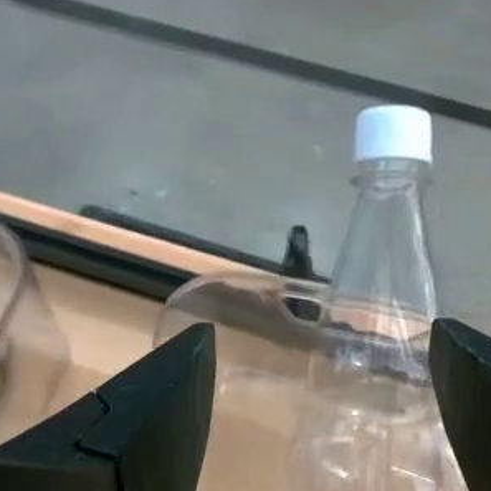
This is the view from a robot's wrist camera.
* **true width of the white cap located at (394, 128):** 2cm
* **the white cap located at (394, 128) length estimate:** 3cm
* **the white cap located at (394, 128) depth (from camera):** 20cm
